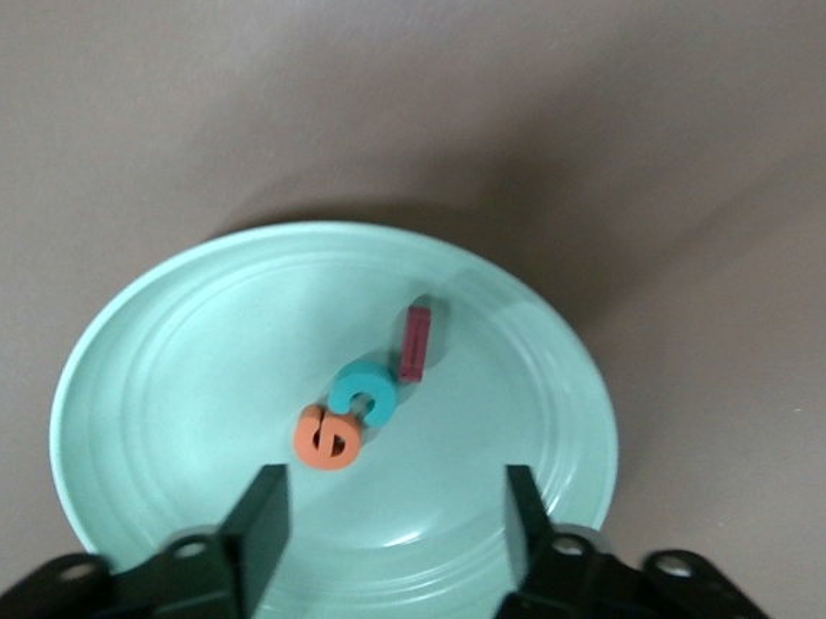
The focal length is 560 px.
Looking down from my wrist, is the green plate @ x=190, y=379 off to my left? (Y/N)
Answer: Y
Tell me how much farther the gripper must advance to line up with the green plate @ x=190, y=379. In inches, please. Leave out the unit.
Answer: 1.5
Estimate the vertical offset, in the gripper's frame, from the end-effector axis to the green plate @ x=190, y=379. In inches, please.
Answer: up by 0.9
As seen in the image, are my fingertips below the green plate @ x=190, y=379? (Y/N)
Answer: Y
